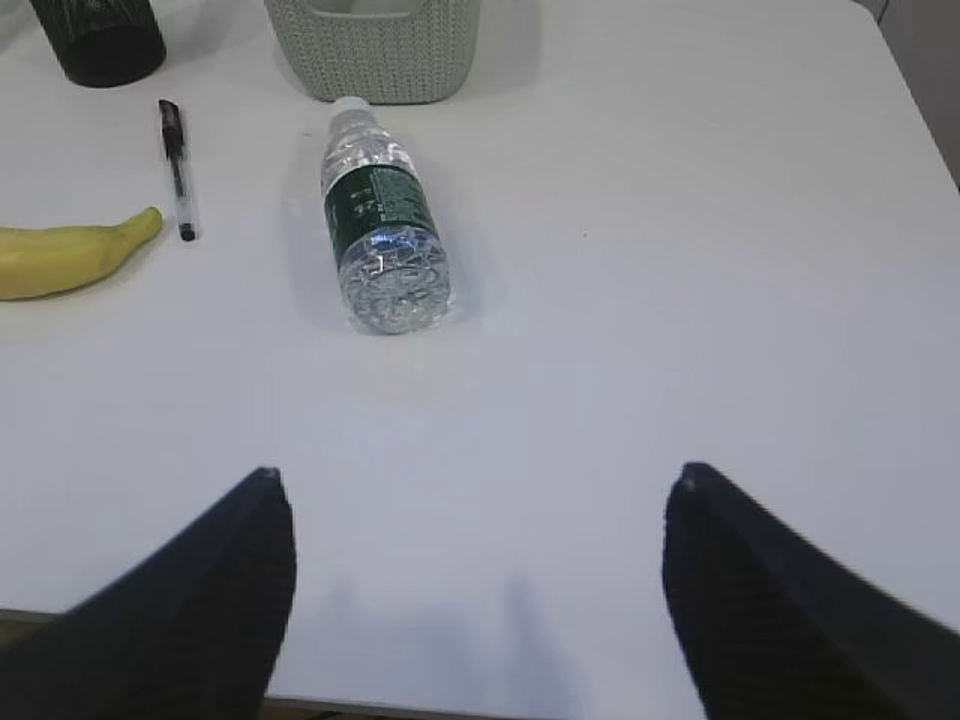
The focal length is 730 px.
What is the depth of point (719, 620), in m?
0.098
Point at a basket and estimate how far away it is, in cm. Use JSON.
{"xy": [387, 59], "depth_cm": 51.4}
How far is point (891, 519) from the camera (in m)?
0.345
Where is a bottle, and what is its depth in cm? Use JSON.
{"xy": [392, 258], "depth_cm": 37.9}
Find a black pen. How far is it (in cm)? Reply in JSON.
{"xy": [171, 123], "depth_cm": 53.0}
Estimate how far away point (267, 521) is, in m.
0.104
